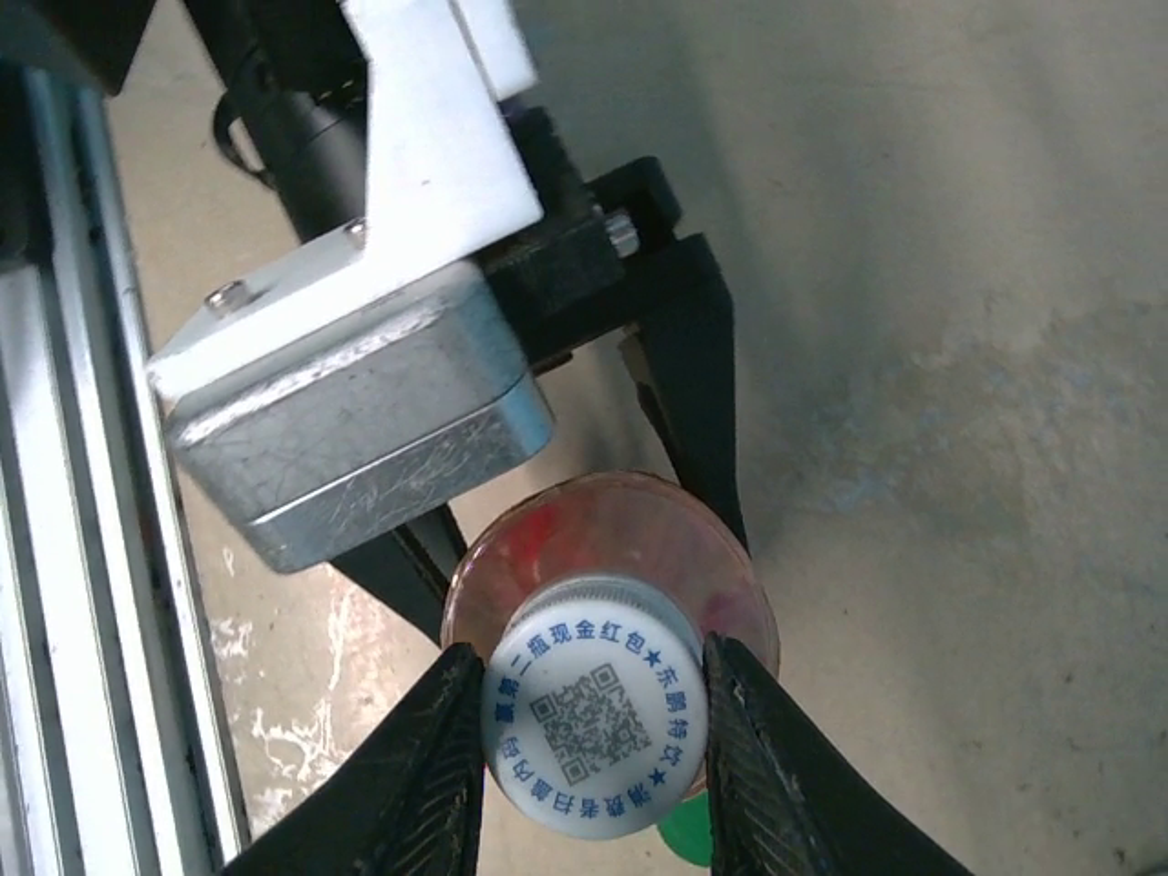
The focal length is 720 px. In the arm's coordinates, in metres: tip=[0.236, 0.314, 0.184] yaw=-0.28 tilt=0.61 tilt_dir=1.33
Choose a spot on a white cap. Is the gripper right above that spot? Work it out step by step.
White cap: pixel (594, 703)
Spot straight below the gripper: (595, 677)
Offset right in the picture ≈ 0.001 m
Offset up in the picture ≈ -0.002 m
Picture right, in the arm's axes = (cos(yaw), sin(yaw)) = (cos(-0.28), sin(-0.28)) = (0.961, -0.276)
Picture up, in the arm's axes = (-sin(yaw), cos(yaw)) = (0.276, 0.961)
Move = offset right * picture right + offset up * picture up = 0.001 * (0.961, -0.276) + (-0.002) * (0.276, 0.961) = (0.000, -0.002) m
New position = tip + move = (0.236, 0.314) + (0.000, -0.002) = (0.236, 0.312) m
Length of the move = sqrt(0.000^2 + (-0.002)^2) = 0.002 m
Lined up (within 0.02 m)? 0.002 < 0.02, so yes
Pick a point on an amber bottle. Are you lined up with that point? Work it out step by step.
Amber bottle: pixel (550, 548)
Spot straight below the gripper: (595, 677)
Offset right in the picture ≈ -0.009 m
Offset up in the picture ≈ 0.016 m
Picture right, in the arm's axes = (cos(yaw), sin(yaw)) = (cos(-0.28), sin(-0.28)) = (0.961, -0.276)
Picture up, in the arm's axes = (-sin(yaw), cos(yaw)) = (0.276, 0.961)
Move = offset right * picture right + offset up * picture up = -0.009 * (0.961, -0.276) + 0.016 * (0.276, 0.961) = (-0.004, 0.018) m
New position = tip + move = (0.236, 0.314) + (-0.004, 0.018) = (0.232, 0.332) m
Length of the move = sqrt((-0.004)^2 + 0.018^2) = 0.018 m
Lined up (within 0.02 m)? 0.018 < 0.02, so yes
